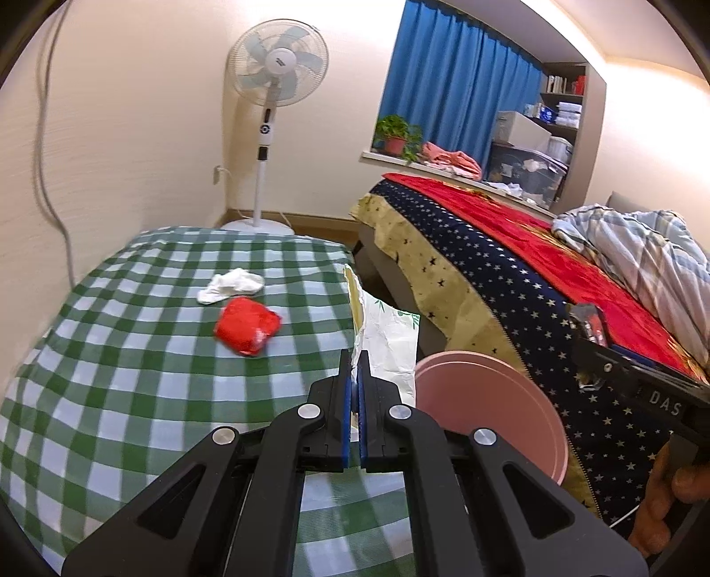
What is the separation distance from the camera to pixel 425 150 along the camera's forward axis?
71.55 inches

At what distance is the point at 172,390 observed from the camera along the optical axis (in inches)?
8.39

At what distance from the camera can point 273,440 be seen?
0.207 feet

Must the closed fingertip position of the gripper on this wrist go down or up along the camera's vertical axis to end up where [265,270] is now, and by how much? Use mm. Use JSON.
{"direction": "up", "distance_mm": 68}

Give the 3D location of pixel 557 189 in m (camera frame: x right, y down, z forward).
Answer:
(1.836, -0.920, 1.868)

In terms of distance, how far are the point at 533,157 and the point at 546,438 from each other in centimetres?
227.3

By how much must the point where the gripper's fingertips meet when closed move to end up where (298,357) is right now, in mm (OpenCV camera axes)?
(-63, 39, 164)

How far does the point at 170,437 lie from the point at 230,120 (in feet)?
4.730

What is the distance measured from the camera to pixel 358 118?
132.3 cm

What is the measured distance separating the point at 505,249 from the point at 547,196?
2.172 meters

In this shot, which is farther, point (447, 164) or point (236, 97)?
point (447, 164)

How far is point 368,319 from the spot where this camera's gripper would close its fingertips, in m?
0.039

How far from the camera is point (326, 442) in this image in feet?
0.224

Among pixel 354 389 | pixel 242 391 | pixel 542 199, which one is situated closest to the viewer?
pixel 354 389

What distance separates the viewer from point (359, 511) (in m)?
0.159

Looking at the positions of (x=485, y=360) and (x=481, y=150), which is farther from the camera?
(x=481, y=150)

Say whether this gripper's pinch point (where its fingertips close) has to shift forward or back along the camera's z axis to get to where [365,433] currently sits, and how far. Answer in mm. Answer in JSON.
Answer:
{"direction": "back", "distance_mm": 57}

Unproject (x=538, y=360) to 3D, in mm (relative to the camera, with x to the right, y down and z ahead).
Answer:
(273, 104, 334)

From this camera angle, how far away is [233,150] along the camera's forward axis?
4.109ft

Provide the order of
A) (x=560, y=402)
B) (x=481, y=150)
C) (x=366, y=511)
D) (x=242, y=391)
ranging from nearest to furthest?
(x=366, y=511) → (x=242, y=391) → (x=560, y=402) → (x=481, y=150)

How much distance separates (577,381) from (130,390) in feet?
1.738

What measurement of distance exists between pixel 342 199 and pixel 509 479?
1.640m

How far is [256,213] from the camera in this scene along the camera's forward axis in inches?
50.31

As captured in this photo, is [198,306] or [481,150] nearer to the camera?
[198,306]

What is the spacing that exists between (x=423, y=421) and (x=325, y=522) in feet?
0.525

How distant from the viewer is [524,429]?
31.6 centimetres

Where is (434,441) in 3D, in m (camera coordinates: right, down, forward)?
(0.021, 0.041, 0.064)
